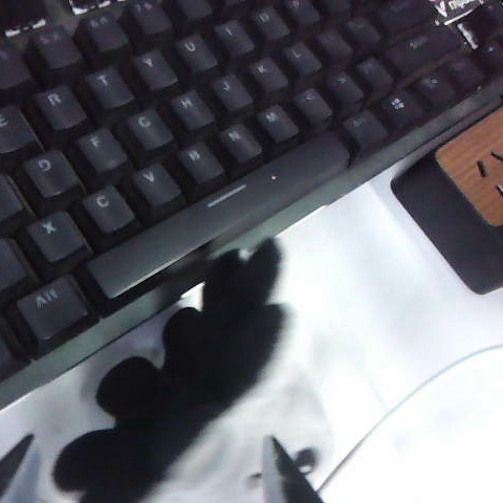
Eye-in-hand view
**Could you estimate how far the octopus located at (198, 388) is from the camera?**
0.180 m

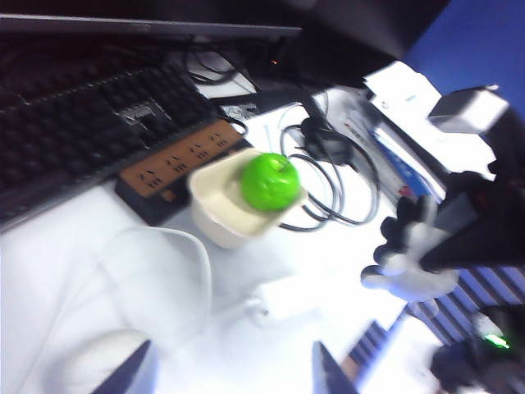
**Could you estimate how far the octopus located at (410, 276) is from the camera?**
0.286 m

